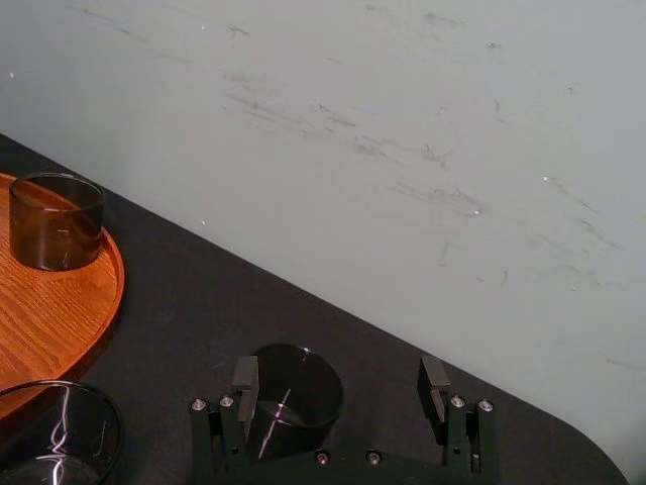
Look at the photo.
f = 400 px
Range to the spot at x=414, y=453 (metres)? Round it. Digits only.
0.31
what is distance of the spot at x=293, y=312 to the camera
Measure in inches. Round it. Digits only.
16
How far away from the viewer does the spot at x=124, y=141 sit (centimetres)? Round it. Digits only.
47
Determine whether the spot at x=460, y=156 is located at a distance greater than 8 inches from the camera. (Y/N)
Y
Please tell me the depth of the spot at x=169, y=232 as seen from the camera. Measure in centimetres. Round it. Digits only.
46
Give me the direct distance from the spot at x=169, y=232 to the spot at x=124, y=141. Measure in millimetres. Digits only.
125
